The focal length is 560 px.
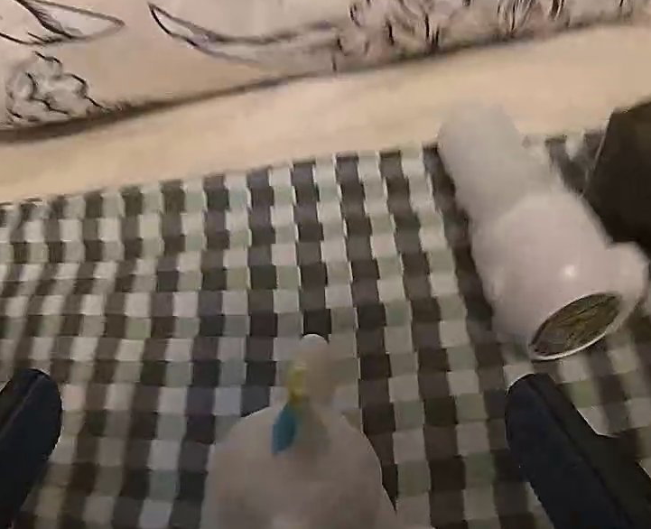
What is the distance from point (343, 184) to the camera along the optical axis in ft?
0.76

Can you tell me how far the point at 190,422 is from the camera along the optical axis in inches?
6.71

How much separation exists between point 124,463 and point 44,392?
0.08 metres

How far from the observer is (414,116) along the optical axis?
26.1 cm

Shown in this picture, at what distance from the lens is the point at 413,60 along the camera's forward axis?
0.970 ft

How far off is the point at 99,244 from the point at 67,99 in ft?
0.32

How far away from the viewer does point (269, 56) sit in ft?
0.87

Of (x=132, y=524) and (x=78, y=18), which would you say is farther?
(x=78, y=18)

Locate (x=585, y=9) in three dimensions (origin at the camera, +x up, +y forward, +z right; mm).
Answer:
(144, 275, 155)

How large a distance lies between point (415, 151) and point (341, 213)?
46 millimetres

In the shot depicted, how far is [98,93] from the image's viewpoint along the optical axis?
267 millimetres

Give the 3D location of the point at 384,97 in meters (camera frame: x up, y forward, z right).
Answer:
(0.085, 0.275, 0.031)

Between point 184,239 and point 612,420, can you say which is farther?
point 184,239

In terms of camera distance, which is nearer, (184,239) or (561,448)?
(561,448)

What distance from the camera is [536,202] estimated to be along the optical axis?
0.17 meters

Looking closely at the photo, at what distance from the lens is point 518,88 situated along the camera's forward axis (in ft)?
0.87

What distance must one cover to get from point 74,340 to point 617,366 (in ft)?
0.63

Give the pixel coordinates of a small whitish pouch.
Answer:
(297, 514)
